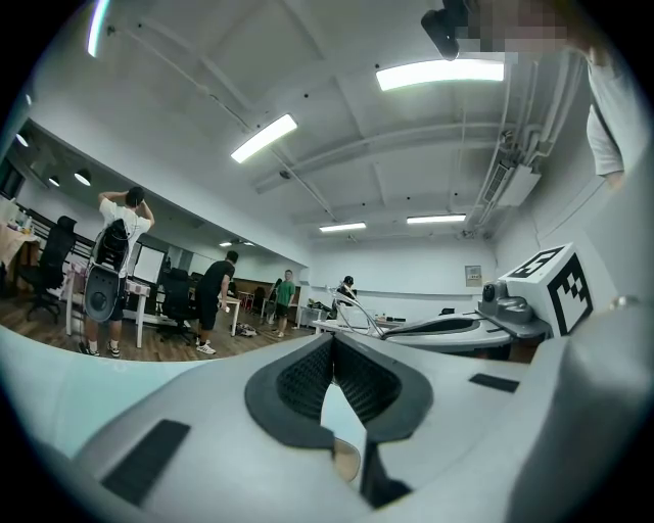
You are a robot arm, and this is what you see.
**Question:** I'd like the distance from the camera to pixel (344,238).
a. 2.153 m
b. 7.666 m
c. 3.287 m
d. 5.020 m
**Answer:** d

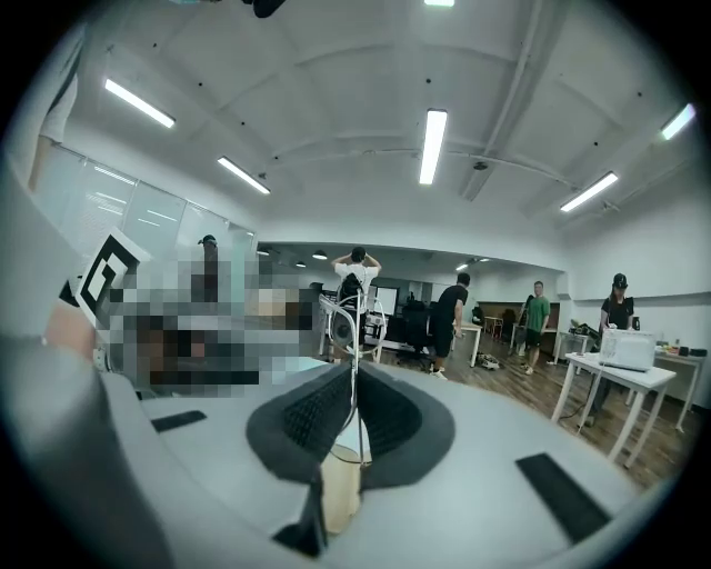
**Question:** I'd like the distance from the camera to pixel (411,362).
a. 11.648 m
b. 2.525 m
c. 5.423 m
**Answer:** b

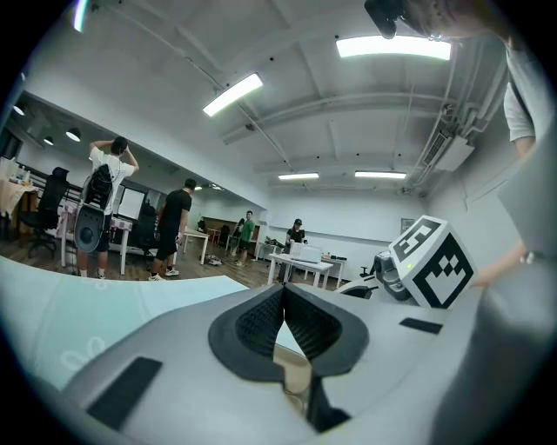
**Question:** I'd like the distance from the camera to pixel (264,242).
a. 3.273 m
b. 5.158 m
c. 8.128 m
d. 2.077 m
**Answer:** b

